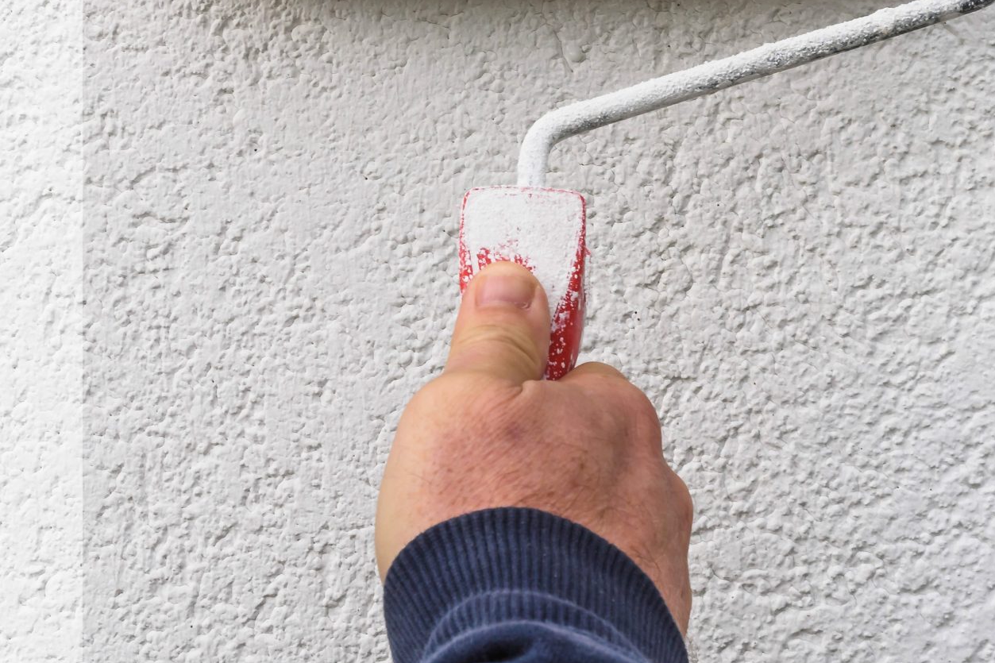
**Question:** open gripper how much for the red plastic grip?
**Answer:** I'd put it at 4.0 cm.

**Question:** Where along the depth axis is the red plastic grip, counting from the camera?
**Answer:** Close to 47.7 cm.

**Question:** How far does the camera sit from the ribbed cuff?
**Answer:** Roughly 40.7 cm.

